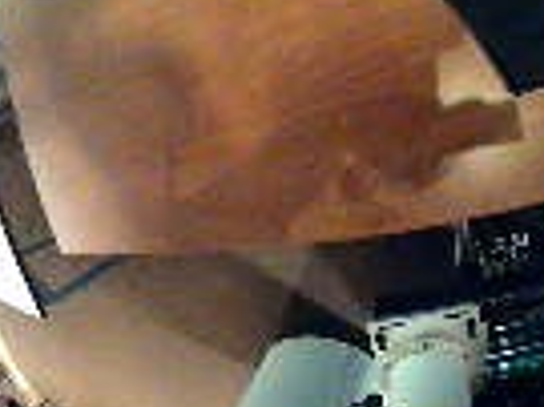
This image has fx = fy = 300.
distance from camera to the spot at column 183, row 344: 159.5 cm
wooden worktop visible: yes
